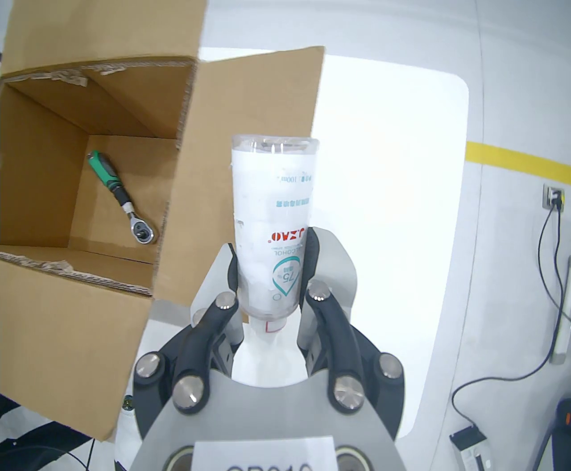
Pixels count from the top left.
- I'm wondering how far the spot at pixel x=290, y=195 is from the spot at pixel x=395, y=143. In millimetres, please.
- About 334 mm.
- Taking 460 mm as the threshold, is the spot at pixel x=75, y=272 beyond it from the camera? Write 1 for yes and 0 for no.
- 0
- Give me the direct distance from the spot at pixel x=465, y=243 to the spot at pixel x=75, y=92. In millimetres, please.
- About 1256 mm.
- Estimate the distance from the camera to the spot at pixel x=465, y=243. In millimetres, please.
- About 888 mm.
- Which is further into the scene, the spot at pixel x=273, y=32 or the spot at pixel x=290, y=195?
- The spot at pixel x=273, y=32.
